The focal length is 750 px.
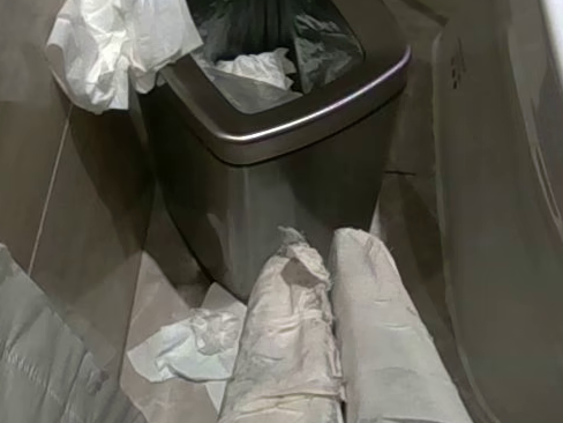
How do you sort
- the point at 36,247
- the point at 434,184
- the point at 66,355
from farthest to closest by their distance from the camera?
the point at 434,184 > the point at 36,247 > the point at 66,355

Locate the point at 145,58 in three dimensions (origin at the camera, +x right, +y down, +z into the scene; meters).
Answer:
(-0.098, -0.110, 0.558)

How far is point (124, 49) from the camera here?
0.56 m

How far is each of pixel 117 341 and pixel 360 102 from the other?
1.163 ft

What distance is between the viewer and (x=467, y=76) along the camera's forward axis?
2.540 feet

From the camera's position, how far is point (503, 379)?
686 mm

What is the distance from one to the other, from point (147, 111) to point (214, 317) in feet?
0.78

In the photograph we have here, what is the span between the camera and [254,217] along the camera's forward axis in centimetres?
62.9

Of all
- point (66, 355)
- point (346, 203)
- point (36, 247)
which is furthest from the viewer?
point (346, 203)

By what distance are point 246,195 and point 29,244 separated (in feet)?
0.57

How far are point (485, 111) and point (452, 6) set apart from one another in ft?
1.14

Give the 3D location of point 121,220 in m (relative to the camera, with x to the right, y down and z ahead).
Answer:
(-0.155, 0.009, 0.732)

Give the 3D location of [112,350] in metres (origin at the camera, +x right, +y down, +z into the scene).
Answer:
(-0.164, 0.136, 0.719)

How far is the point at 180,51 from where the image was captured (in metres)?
0.55

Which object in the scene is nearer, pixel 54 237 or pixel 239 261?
pixel 54 237

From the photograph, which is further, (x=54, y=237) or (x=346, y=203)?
(x=346, y=203)

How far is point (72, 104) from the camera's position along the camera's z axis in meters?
0.58

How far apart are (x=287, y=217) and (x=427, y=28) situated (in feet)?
1.50

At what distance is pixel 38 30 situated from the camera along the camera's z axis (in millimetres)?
500

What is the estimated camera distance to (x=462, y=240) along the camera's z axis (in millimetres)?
758

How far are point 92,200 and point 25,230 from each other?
14.5cm

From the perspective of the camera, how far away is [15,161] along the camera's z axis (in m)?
0.47
